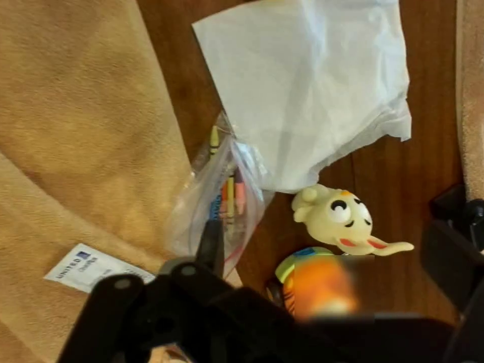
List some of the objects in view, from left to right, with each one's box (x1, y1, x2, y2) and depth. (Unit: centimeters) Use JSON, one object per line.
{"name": "white paper", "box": [44, 244, 155, 292], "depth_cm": 33.2}
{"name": "clear plastic bag", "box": [166, 113, 273, 277], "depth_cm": 31.8}
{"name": "white paper", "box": [194, 0, 411, 192], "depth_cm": 35.7}
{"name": "crayon", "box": [209, 126, 219, 158], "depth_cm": 35.2}
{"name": "crayon", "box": [226, 173, 235, 218], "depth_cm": 32.3}
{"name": "crayon", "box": [234, 169, 246, 214], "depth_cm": 32.4}
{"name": "orange toy", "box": [268, 247, 360, 320], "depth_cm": 39.8}

